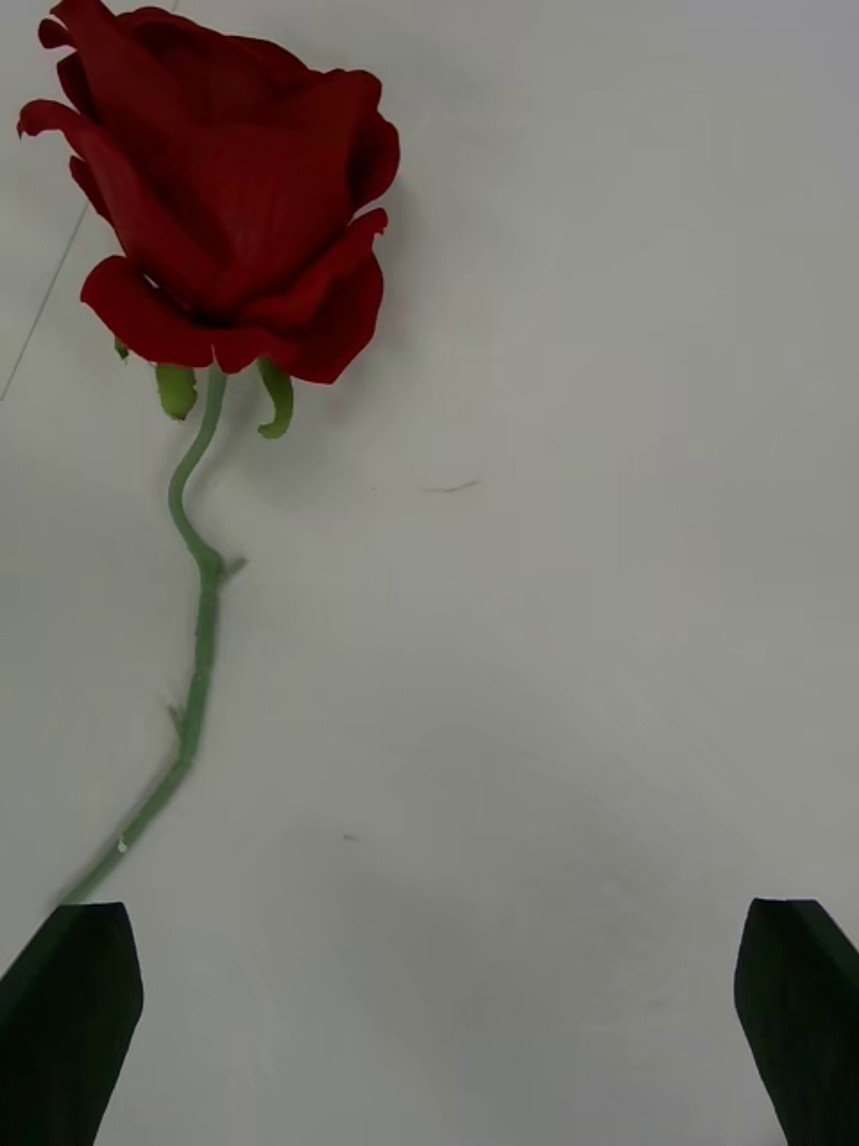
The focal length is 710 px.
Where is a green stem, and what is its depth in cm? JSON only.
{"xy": [213, 570], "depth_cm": 22.6}
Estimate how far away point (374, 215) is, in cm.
16.7
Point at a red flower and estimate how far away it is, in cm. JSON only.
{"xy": [233, 201], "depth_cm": 14.1}
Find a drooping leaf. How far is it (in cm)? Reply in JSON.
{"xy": [178, 391], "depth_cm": 16.1}
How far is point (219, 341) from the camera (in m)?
0.153
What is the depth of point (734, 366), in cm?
20.3
